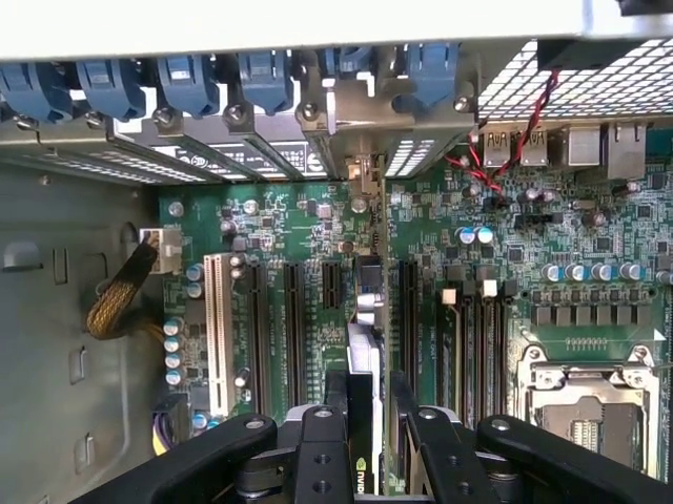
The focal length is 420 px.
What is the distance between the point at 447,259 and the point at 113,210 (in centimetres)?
16.9

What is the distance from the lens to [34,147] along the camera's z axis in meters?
0.121

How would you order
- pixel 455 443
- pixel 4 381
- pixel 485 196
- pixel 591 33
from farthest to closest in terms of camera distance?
pixel 485 196 → pixel 4 381 → pixel 455 443 → pixel 591 33

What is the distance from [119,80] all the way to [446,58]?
0.079 m

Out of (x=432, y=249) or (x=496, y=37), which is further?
(x=432, y=249)

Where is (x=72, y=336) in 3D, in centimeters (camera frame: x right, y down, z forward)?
(-10.9, 3.3, 16.9)

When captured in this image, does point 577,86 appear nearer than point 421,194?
Yes

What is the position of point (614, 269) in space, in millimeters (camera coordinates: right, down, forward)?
(146, 7, 216)

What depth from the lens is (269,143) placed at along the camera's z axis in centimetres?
13.4

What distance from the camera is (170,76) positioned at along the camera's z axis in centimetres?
9.9

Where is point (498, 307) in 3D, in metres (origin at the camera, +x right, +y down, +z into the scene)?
(0.085, 0.027, 0.218)

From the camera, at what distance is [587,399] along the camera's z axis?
0.723ft

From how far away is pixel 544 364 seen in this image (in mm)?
219

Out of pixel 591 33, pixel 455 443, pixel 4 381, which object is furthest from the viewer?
pixel 4 381

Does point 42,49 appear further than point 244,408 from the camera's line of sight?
No

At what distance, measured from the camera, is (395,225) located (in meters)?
0.221

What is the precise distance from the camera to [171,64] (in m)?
0.098

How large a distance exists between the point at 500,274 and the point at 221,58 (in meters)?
0.173

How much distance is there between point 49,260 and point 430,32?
15.9 centimetres

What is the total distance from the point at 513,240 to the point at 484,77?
0.407ft

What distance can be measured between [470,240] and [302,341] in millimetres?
102

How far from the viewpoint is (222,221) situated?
8.82 inches

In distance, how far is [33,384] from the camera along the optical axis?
5.86 inches
